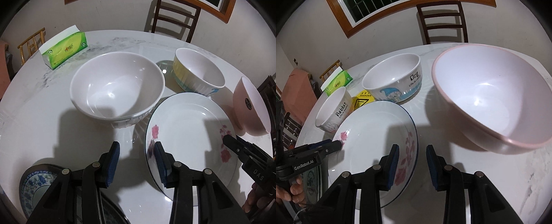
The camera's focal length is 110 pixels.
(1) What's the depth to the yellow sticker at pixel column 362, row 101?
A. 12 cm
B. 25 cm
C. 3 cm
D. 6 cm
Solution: B
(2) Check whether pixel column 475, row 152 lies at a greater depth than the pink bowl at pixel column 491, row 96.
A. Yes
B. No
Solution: B
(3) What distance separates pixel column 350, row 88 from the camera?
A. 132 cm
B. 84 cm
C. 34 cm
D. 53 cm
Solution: C
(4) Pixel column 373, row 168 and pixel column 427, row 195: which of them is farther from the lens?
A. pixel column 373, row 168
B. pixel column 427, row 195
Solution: B
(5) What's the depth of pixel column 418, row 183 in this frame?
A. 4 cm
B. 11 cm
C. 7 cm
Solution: B
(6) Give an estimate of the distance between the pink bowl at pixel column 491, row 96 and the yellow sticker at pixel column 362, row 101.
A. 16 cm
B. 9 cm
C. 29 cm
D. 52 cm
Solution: C
